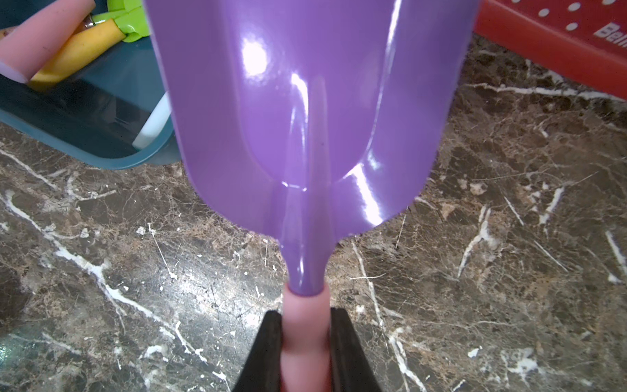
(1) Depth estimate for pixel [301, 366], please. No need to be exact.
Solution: 8 centimeters.
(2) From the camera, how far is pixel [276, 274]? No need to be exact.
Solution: 23 centimeters.
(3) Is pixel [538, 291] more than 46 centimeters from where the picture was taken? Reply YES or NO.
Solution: NO.
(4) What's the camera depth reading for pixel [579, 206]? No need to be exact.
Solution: 23 centimeters.
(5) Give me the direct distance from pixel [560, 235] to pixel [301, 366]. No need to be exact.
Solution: 29 centimeters.
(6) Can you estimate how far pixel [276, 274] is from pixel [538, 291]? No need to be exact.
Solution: 26 centimeters.
